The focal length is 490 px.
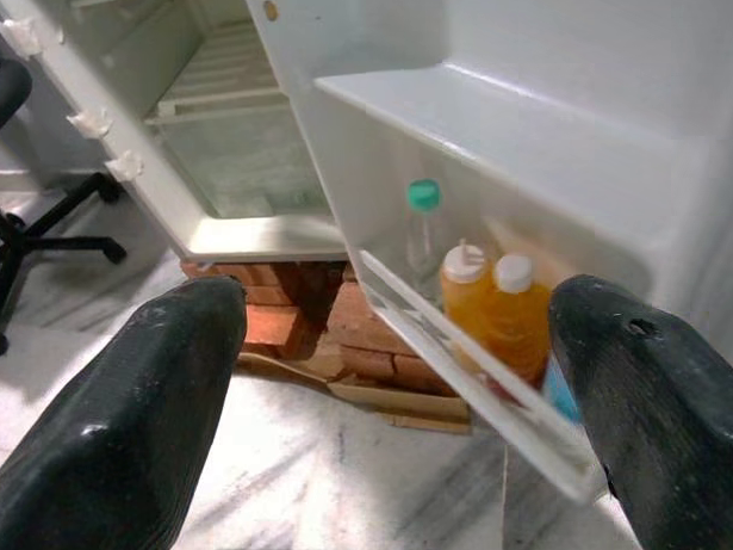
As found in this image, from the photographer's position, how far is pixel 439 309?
498mm

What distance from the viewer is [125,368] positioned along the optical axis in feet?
0.204

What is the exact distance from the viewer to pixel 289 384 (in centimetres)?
90.7

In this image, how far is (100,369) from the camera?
6.2 cm

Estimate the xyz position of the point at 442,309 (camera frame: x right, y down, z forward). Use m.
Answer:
(0.077, 0.035, 0.497)

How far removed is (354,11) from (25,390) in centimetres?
108.7

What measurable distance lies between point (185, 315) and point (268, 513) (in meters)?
0.802

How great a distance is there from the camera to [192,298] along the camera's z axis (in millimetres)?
79

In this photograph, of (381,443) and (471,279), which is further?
(381,443)

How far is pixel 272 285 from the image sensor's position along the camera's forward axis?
90.2cm

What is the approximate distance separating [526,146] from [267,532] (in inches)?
28.27

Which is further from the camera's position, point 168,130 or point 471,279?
point 168,130

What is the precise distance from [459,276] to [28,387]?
1.046 meters

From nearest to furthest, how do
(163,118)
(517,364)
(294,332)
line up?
(517,364) < (163,118) < (294,332)

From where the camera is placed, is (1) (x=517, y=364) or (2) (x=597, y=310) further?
(1) (x=517, y=364)

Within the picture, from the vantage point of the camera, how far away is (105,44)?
67.4 cm

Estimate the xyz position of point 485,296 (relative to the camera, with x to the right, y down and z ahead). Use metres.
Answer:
(0.104, 0.019, 0.426)

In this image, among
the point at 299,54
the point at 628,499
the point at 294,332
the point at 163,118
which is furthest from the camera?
the point at 294,332

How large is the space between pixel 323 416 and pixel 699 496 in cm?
83.4

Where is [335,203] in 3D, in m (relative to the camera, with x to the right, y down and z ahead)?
(-0.031, -0.072, 0.490)

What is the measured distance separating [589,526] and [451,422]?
23.3 centimetres

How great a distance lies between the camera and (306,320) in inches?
37.34

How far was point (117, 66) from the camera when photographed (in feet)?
2.271
